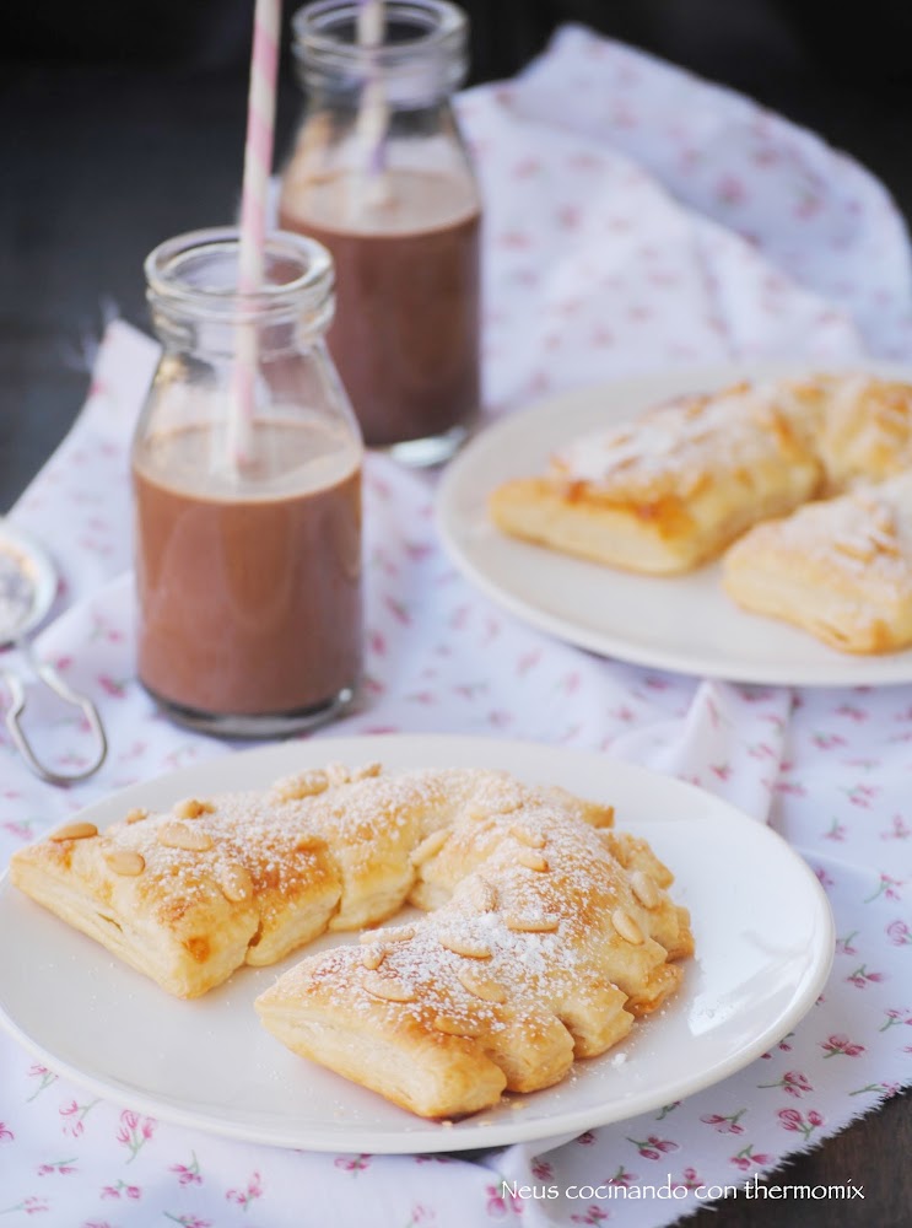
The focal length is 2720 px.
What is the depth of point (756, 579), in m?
0.782
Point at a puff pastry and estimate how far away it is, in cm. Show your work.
Location: (355, 863)
Edges: (11, 863), (684, 957)
Size in the image = √((684 - 11)² + (957 - 863)²) = 680 px
Actual size ≈ 15.4 cm
Distance = focal length · actual size / size in the image = 2720 · 15.4 / 680 = 61.6 cm
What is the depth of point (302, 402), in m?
0.740
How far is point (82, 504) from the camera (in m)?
0.878
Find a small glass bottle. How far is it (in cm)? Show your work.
Location: (246, 495)
Edges: (231, 230), (253, 734)
Size in the image = √((253 - 231)² + (734 - 230)²) = 504 px
Actual size ≈ 13.6 cm
Distance = focal length · actual size / size in the image = 2720 · 13.6 / 504 = 73.4 cm
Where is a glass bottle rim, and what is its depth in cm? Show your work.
Location: (221, 290)
Edges: (145, 270), (334, 278)
Size in the image = √((334 - 145)² + (278 - 270)²) = 189 px
Actual size ≈ 5.1 cm
Distance = focal length · actual size / size in the image = 2720 · 5.1 / 189 = 73.4 cm
